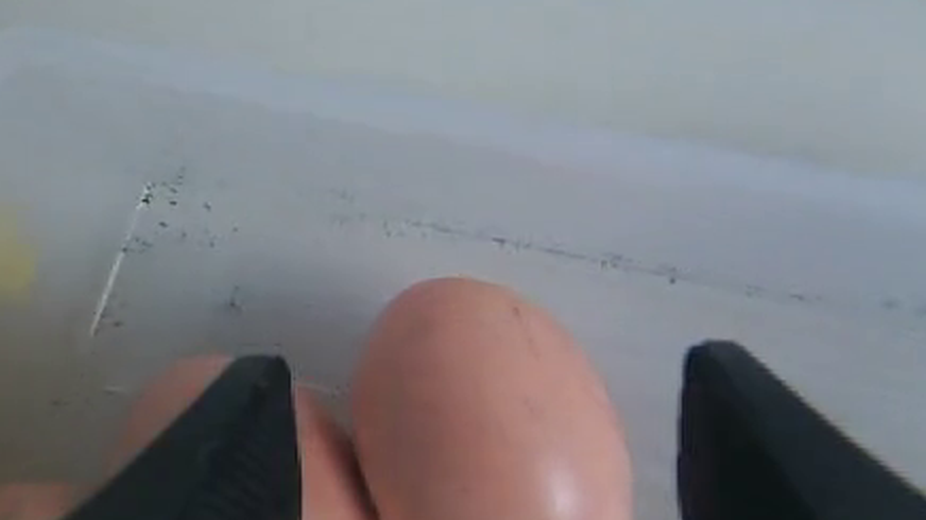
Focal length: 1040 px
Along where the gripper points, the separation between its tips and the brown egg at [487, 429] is 36 millimetres.
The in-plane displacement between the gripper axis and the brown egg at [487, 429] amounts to 1 millimetre to the right and 27 millimetres down.
